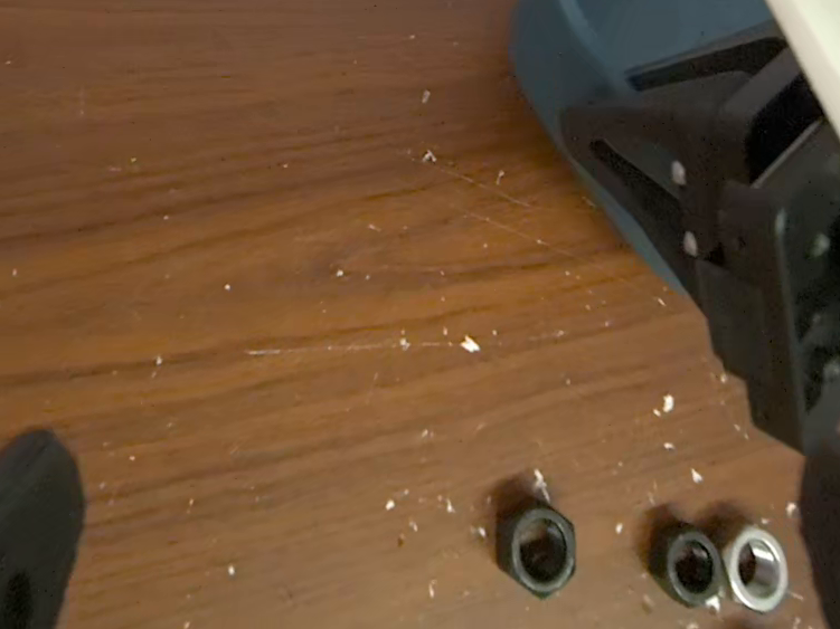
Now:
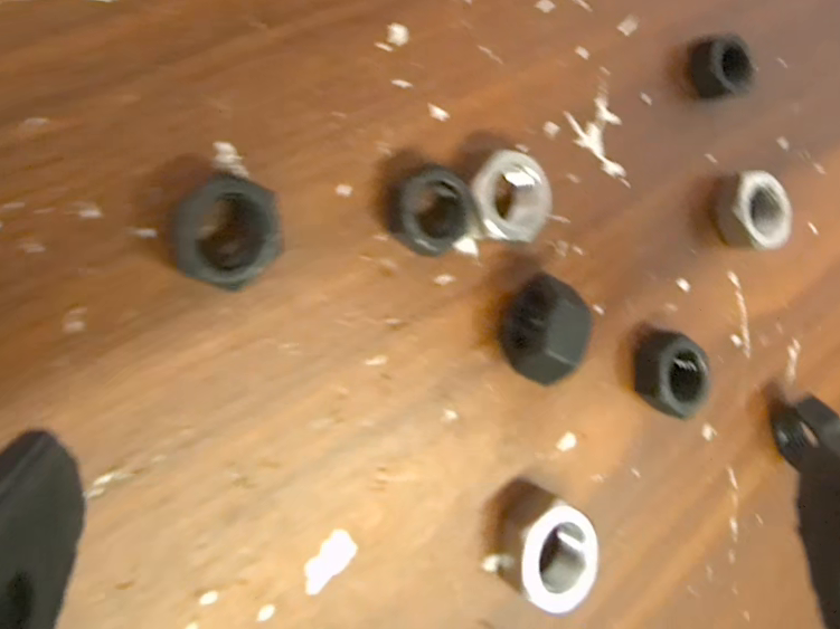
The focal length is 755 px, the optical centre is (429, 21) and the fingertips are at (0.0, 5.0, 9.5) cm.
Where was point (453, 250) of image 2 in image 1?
[704, 604]
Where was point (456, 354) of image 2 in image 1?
out of view
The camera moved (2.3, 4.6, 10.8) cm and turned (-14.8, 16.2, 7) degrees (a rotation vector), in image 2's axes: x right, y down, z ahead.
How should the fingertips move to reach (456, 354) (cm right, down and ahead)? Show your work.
In image 1: out of view, so can't triangulate
Depth by eye ~ 20.9 cm
Right of the camera ~ 0.8 cm
Down from the camera ~ 8.6 cm
Offset = (right, down, depth) - fingertips = (0.8, 8.6, 20.9) - (0.0, 5.0, 9.5) = (0.8, 3.6, 11.4) cm
Between the fingers? no
